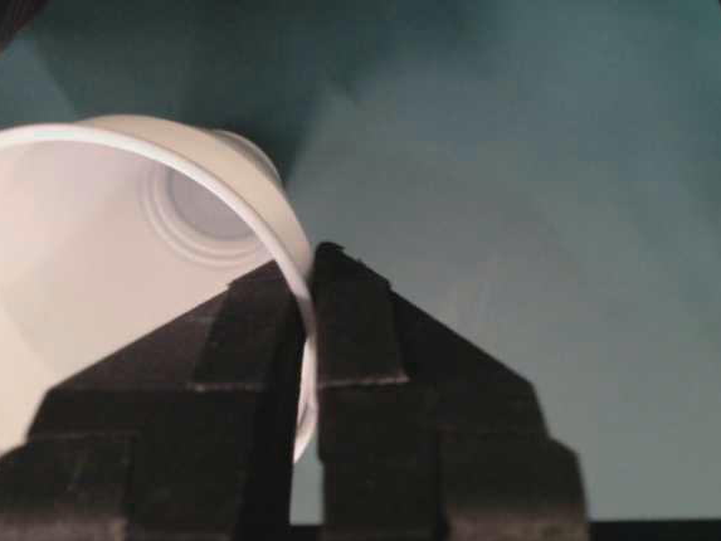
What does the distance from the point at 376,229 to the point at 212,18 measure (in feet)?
0.219

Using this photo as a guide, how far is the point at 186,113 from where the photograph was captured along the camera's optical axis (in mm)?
203

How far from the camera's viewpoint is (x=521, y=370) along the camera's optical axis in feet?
0.766

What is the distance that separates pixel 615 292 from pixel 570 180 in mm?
35

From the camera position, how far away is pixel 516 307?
224 millimetres

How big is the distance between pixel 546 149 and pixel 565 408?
3.14 inches

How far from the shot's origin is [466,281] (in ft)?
0.726

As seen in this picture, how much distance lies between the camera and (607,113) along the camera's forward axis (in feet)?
0.652

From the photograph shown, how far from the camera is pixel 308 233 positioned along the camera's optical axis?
0.217 m

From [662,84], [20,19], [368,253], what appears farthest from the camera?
[368,253]

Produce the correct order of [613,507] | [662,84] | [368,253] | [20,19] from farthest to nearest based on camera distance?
[613,507]
[368,253]
[662,84]
[20,19]

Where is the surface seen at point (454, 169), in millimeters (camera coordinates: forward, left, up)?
(207, -24, 26)

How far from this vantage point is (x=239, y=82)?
0.199 metres

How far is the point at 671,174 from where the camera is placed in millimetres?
205

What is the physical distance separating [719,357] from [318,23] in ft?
0.464

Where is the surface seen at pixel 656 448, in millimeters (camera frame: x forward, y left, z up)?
(243, -88, -53)

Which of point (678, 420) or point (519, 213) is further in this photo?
point (678, 420)

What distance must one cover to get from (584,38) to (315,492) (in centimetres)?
15.5

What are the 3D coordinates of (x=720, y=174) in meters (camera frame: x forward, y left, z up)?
(0.204, -0.089, 0.024)

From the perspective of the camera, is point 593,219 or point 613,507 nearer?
point 593,219

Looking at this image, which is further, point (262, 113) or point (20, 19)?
point (262, 113)

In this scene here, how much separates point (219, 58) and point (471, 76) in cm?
6.1

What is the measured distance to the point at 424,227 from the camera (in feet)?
0.704
